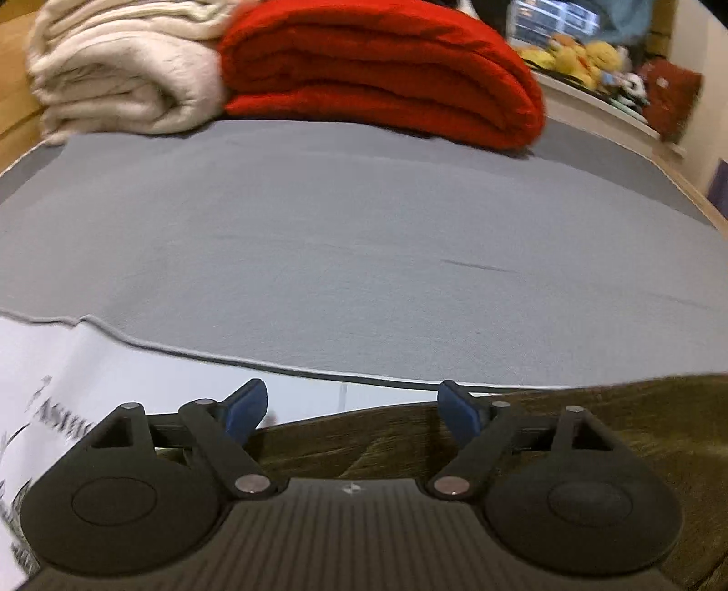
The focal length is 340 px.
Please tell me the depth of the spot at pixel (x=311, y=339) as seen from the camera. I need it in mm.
Around 225 millimetres.
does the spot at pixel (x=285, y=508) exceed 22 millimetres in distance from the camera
yes
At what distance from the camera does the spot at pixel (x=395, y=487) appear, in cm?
Around 6.1 centimetres.
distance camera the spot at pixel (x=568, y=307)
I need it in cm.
26.8 centimetres.
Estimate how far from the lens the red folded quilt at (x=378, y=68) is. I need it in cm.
Its depth is about 44.3 centimetres.
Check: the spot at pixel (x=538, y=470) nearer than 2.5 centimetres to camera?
no
